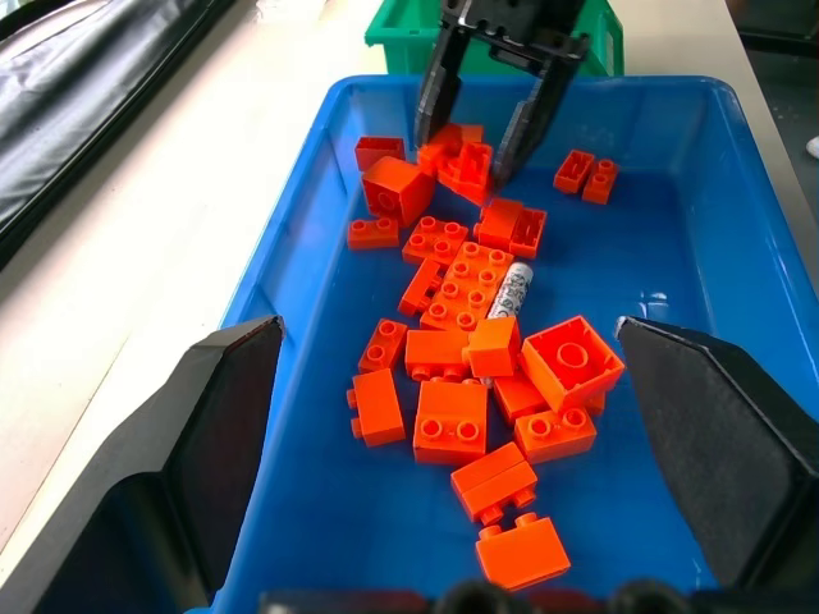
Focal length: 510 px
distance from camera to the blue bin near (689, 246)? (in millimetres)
269 millimetres, roughly.

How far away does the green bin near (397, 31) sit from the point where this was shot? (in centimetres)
Approximately 31 centimetres.

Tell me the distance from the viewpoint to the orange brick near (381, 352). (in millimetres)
240 millimetres or so.

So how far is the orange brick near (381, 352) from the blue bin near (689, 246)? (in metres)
~0.17 metres

